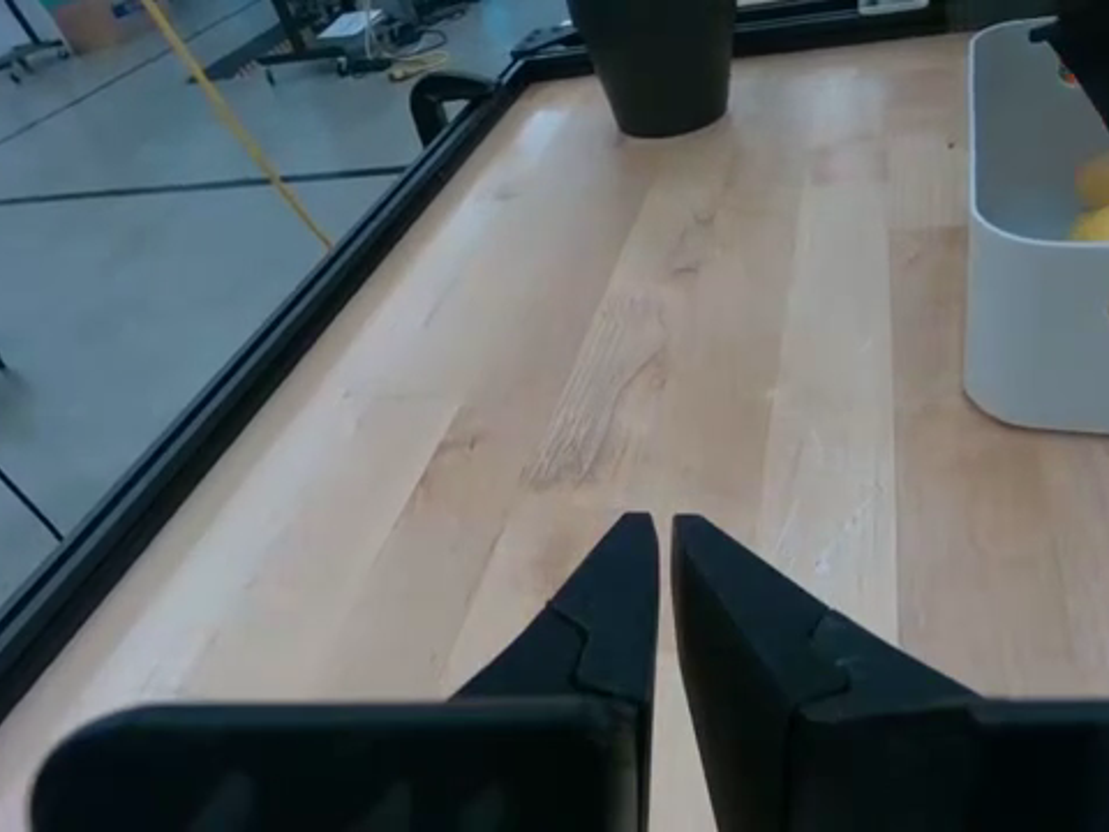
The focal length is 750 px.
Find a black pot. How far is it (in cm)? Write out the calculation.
Position in the image: (657, 42)
Opposite edges: (597, 68), (728, 68)
Size in the image = 728 - 597 = 131 px
Physical size ≈ 8.9 cm
Distance from the camera = focal length × physical size / size in the image = 750 × 8.9 / 131 = 51.0 cm
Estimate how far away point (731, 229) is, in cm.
41.5
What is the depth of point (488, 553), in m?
0.28
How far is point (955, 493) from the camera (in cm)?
25.8
